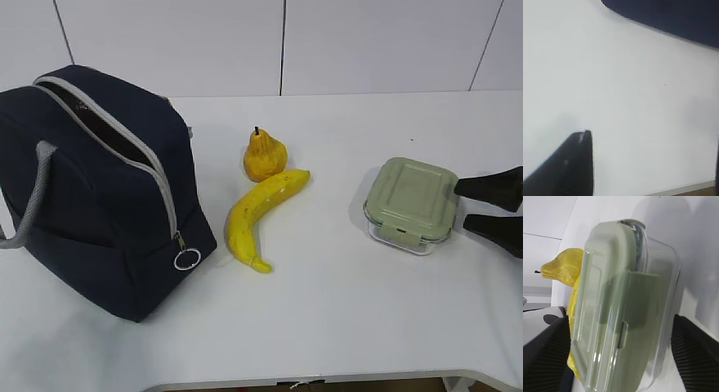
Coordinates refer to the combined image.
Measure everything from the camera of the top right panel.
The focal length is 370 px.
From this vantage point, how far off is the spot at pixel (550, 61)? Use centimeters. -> 35.5
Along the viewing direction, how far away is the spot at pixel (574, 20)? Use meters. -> 0.382
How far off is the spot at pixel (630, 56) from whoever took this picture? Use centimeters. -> 35.3
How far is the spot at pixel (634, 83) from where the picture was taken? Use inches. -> 13.3
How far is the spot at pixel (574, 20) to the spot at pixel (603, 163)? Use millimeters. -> 160
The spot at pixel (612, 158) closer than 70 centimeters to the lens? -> Yes
